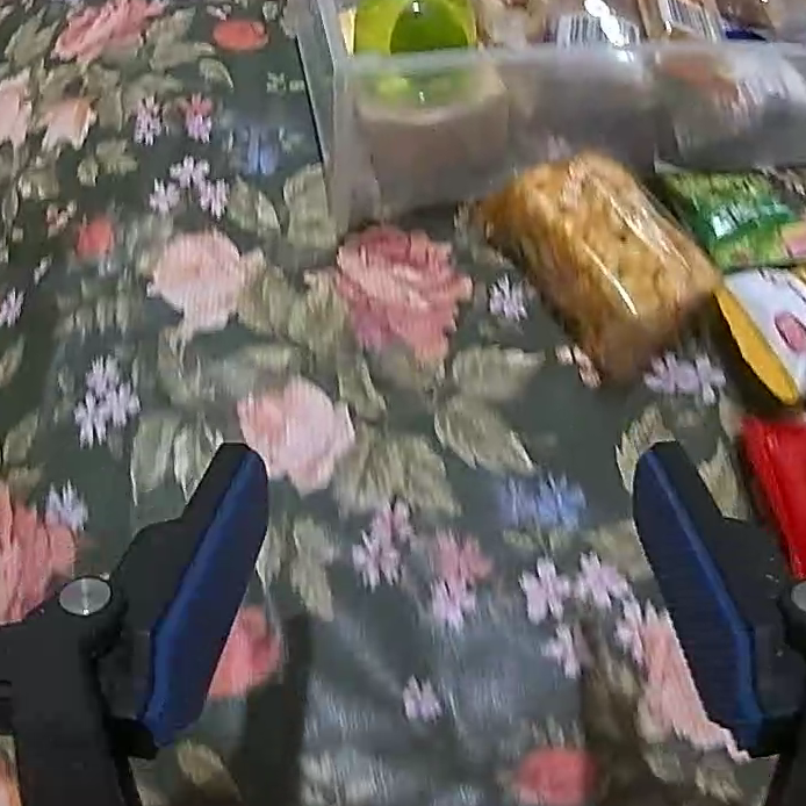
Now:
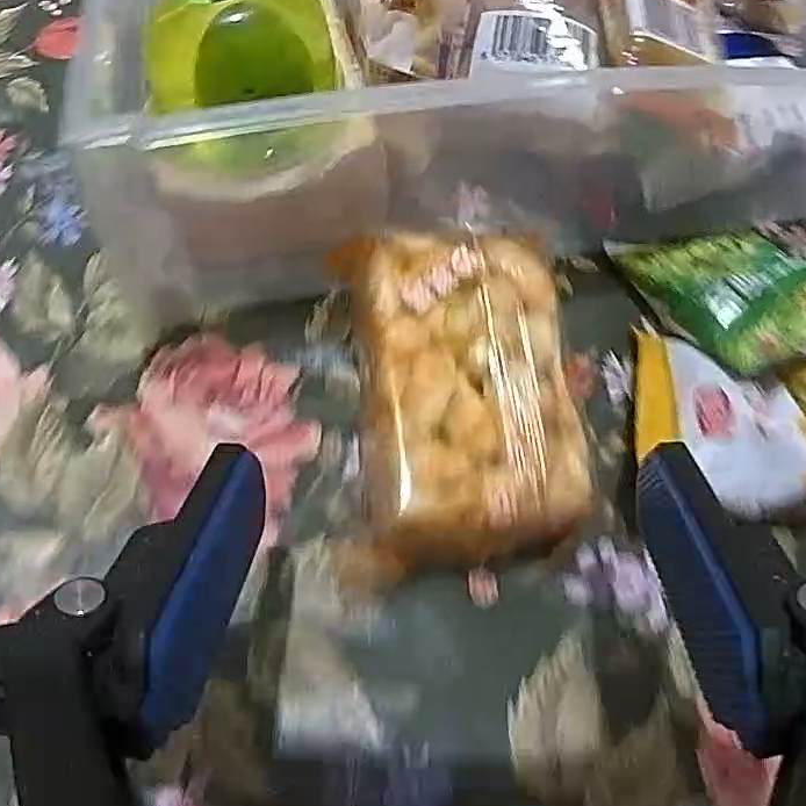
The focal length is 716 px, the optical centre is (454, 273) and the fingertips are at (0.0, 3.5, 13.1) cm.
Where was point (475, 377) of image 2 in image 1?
[618, 233]
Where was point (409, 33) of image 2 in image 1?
[522, 24]
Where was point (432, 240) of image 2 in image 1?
[546, 166]
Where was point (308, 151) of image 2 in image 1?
[463, 93]
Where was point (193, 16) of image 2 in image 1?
[393, 4]
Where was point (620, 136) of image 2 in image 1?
[659, 94]
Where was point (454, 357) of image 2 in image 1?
[603, 221]
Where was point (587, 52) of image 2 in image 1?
[633, 40]
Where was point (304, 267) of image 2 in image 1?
[448, 182]
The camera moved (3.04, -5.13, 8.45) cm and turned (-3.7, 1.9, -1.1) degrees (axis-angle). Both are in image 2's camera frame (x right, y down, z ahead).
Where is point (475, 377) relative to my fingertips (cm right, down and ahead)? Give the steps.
In image 1: (618, 233)
Lens distortion: small
Without the rotation = (618, 233) rotated by (3.7, -1.9, 1.1) degrees = (595, 190)
Disparity in y = 190 - 377 = -187 px
Pixels from centre = 190 - 273 = -83 px
Depth = (focal length * move down - pixels from centre * move ahead) / disparity = (716 * (-5.13) - (-83) * 8.45) / (-187) = (-3673.08 - (-701.35)) / (-187) = -2971.73 / (-187) = 15.9 cm
Right of the camera = (x - centre x) * depth / focal length = (475 - 454) * 15.9 / 716 = 0.5 cm
Down from the camera = (y - centre y) * depth / focal length = (377 - 273) * 15.9 / 716 = 2.3 cm
From the fingertips = (right, down, depth) - fingertips = (0.5, 2.3, 15.9) - (0.0, 3.5, 13.1) = (0.5, -1.2, 2.8) cm
If I closed now, would that point be between the fingertips? no
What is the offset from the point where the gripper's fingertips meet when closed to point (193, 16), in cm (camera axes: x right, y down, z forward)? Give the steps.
In image 1: (393, 4)
Lens distortion: too large to triangulate
Depth by eye ~ 13.9 cm
Right of the camera ~ -5.6 cm
Down from the camera ~ -5.5 cm
From the fingertips = (right, down, depth) - fingertips = (-5.6, -5.5, 13.9) - (0.0, 3.5, 13.1) = (-5.6, -9.0, 0.8) cm
If I closed now, would that point be between the fingertips? no
